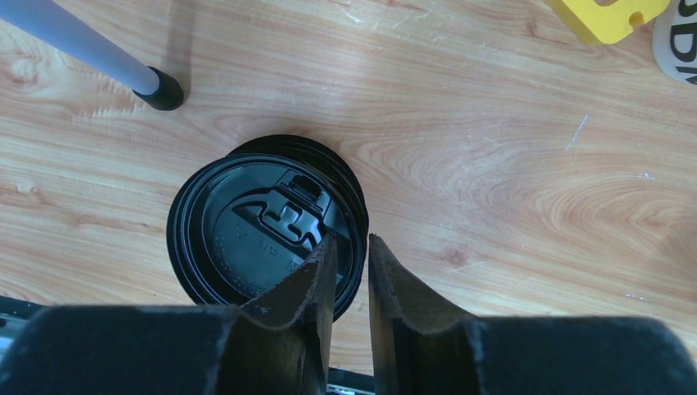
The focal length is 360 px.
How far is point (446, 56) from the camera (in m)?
0.195
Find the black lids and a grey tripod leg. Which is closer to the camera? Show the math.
Black lids: at (247, 231), depth ≈ 16.9 cm
Grey tripod leg: at (90, 49), depth ≈ 13.1 cm
Depths: 13.1 < 16.9
Closer: grey tripod leg
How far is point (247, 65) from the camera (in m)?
0.199
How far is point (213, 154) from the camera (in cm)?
21.7
